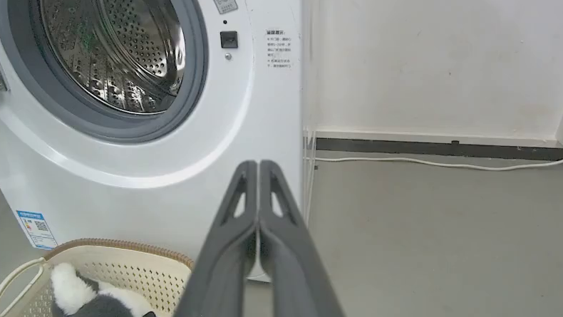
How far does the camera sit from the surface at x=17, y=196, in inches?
26.1 in.
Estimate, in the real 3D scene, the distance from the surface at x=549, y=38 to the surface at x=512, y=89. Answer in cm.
14.0 cm.
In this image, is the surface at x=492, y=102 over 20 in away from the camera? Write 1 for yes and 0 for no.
1
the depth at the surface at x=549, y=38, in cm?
87.5 cm.
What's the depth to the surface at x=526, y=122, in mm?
992 mm.
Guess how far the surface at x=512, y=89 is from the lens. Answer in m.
0.951 m.
